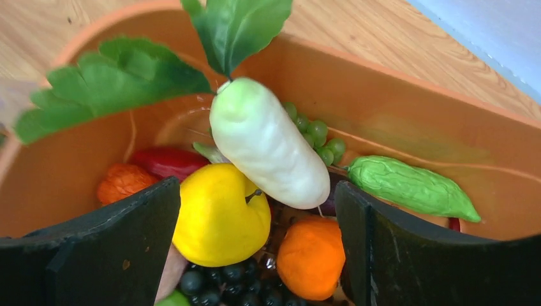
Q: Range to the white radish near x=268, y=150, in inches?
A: 6.7 in.
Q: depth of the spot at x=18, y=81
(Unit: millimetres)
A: 325 mm.
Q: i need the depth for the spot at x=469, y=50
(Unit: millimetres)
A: 380 mm.
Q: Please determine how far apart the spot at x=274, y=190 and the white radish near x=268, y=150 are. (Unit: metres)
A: 0.037 m.
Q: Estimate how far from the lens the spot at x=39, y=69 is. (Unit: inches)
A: 12.9 in.
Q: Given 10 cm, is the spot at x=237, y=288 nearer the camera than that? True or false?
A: False.
